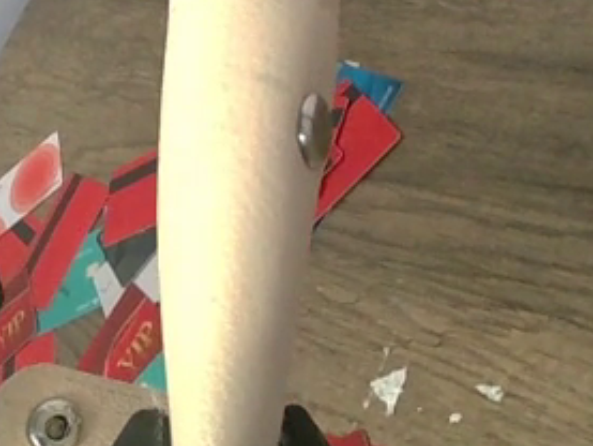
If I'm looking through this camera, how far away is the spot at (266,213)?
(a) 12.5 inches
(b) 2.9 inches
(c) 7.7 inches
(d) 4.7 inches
(b) 2.9 inches
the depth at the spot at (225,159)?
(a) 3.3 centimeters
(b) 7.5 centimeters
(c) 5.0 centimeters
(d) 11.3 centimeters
(b) 7.5 centimeters
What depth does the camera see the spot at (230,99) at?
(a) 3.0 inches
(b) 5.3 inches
(a) 3.0 inches
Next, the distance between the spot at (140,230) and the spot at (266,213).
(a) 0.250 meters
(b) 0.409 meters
(b) 0.409 meters
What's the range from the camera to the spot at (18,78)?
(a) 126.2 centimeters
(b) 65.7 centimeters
(b) 65.7 centimeters
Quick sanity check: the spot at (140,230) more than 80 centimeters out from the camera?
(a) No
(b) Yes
(a) No
